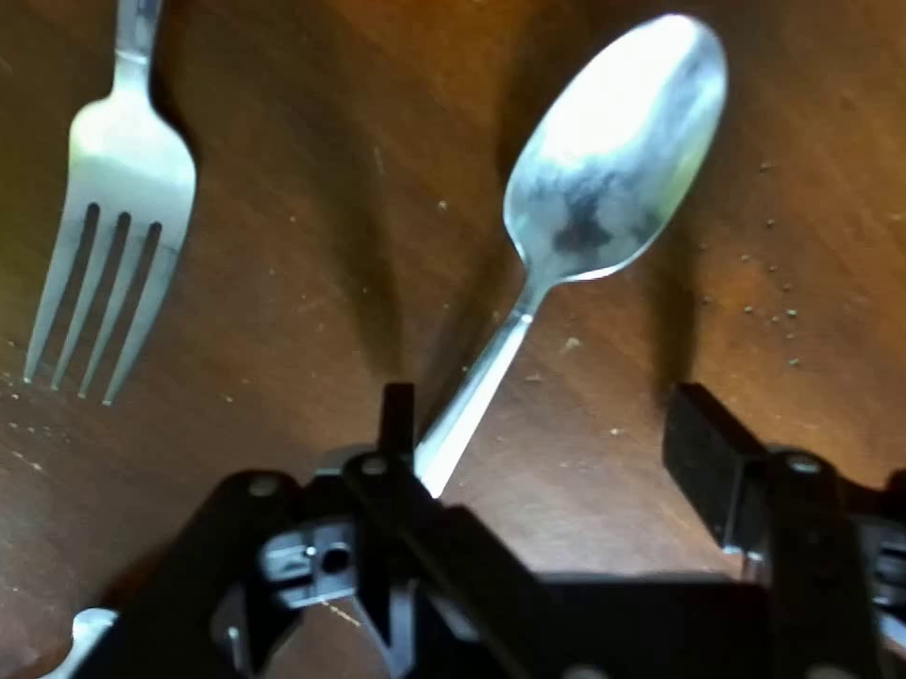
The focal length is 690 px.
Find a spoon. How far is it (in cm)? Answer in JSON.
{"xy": [612, 157], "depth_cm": 14.3}
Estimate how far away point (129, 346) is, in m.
0.170
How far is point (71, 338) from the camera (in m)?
0.171
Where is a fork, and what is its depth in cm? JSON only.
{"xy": [129, 154], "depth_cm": 14.9}
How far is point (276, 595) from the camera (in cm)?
11.3
